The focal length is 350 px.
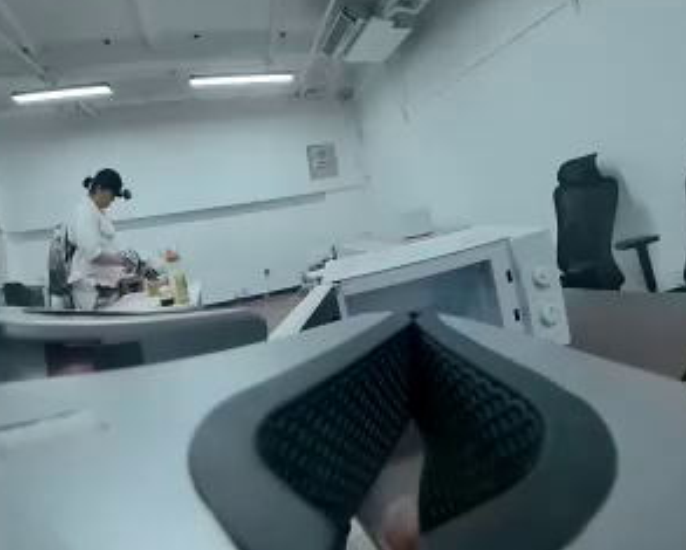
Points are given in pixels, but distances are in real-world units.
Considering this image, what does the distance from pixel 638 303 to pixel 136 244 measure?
563.4 centimetres

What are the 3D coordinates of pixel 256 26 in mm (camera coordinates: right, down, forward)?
(-1183, -2836, 3578)

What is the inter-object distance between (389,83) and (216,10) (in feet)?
7.649

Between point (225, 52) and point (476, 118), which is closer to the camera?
point (476, 118)

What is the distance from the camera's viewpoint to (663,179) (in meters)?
1.372

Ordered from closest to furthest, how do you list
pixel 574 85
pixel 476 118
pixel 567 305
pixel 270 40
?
1. pixel 567 305
2. pixel 574 85
3. pixel 476 118
4. pixel 270 40

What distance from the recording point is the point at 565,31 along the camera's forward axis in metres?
1.598

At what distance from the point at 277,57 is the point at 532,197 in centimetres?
376.8

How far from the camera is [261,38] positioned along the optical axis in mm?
3855

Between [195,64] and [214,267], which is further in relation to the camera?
[214,267]

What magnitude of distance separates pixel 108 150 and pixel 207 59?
2040mm

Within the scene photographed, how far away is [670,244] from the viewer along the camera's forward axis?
4.768ft

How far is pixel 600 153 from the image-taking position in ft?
5.591

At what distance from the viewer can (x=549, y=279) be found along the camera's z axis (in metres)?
0.619

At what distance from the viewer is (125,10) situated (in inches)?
113.90

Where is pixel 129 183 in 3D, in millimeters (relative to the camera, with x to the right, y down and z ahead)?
(-3084, -1100, 4820)

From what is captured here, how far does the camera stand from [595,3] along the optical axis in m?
1.312
